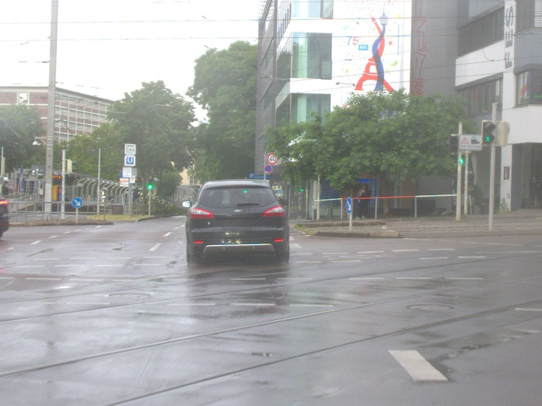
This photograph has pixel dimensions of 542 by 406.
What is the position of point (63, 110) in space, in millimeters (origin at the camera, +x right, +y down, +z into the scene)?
(-9455, -4183, 54307)

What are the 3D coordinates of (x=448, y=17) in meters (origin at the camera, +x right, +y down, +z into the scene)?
(9.29, -9.64, 61.97)

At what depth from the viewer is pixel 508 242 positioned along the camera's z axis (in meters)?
24.7

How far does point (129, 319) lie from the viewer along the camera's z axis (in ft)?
42.2

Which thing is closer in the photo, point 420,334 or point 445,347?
point 445,347

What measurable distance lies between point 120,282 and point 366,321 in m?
5.93

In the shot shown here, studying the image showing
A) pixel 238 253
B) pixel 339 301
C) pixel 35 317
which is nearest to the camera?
pixel 35 317

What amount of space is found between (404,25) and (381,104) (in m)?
5.19

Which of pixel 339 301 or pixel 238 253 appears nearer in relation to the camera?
pixel 339 301

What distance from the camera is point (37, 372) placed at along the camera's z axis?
944 cm

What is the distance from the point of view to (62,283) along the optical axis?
17.3 meters

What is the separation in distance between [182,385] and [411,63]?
53.2 m

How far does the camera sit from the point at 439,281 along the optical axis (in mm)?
17070

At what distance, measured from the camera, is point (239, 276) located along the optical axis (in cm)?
1795

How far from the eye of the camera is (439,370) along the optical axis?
9.78 m

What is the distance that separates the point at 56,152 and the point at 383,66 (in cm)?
1741

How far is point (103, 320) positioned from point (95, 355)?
2629mm

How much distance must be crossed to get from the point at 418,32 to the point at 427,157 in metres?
10.2

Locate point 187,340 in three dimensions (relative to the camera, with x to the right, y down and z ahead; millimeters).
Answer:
(-790, 1288, 11218)

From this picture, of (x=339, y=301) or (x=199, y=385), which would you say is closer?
(x=199, y=385)

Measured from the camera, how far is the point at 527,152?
50503 mm

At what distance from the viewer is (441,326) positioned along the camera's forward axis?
12.3 m

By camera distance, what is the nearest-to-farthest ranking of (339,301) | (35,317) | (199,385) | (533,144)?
1. (199,385)
2. (35,317)
3. (339,301)
4. (533,144)
